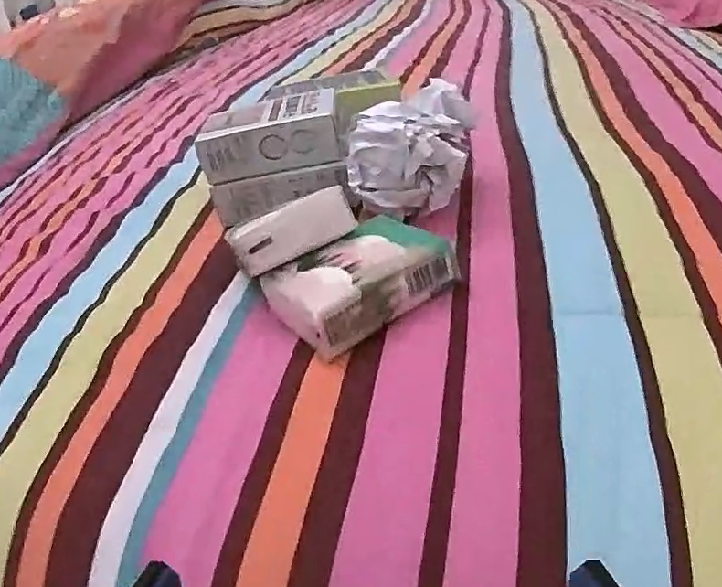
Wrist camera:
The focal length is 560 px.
How far back from the lens is the surface at (251, 418)?
Approx. 20.4 cm.
Which one is closer up, the surface at (631, 578) or the surface at (584, 194)?
The surface at (631, 578).
Camera-to-surface at (355, 0) range?
Approx. 122.9 cm.
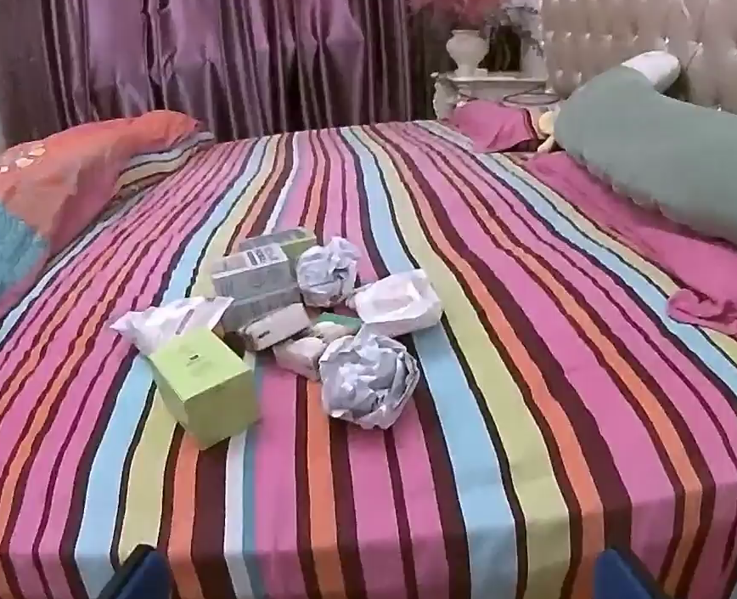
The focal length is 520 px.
How far back from the lens is the surface at (593, 109)?
Approx. 90.4 cm.
Which one is closer up, the surface at (195, 533) or the surface at (625, 432)?
The surface at (195, 533).
Camera-to-surface at (210, 474) range?
Approx. 33.5 cm.
